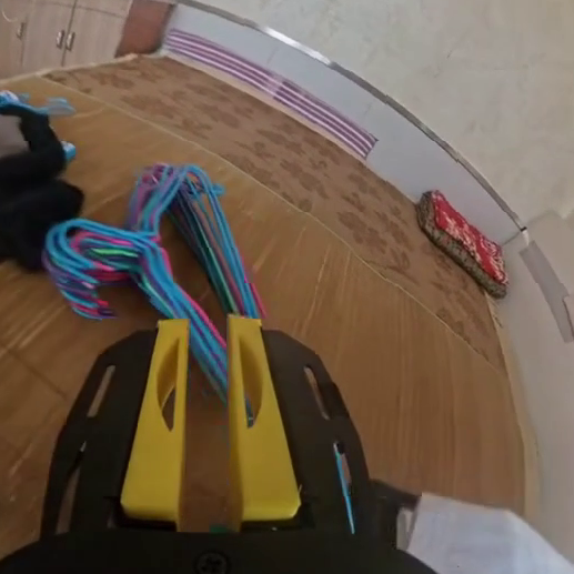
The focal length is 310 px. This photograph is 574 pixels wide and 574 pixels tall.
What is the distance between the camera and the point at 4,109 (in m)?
0.501

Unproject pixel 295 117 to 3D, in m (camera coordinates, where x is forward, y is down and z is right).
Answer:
(1.722, -1.002, 0.091)

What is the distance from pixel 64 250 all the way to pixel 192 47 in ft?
6.390

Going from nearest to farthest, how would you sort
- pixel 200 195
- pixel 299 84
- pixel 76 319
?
pixel 76 319
pixel 200 195
pixel 299 84

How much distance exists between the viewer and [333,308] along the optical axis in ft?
2.351

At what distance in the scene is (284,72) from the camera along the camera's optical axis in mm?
1614

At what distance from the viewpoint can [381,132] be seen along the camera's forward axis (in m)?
1.722

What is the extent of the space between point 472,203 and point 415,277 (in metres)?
1.118

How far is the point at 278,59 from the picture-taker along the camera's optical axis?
61.96 inches

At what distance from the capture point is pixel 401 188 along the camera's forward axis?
186.0cm

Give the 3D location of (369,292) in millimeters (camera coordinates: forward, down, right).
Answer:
(852, 12, 227)

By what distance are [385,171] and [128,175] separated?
1598mm

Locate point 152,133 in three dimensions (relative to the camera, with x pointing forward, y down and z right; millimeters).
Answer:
(830, -482, -385)

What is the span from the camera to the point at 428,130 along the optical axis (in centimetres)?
166.6

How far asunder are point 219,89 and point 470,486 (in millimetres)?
1925

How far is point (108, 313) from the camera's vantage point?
392 mm

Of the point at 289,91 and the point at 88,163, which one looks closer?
the point at 88,163

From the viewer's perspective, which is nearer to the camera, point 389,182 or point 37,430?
point 37,430

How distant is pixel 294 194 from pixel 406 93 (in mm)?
1212

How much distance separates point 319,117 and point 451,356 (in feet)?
4.834

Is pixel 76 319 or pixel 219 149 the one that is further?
pixel 219 149

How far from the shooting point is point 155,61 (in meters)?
1.409

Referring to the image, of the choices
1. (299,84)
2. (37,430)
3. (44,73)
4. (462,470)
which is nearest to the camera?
(37,430)
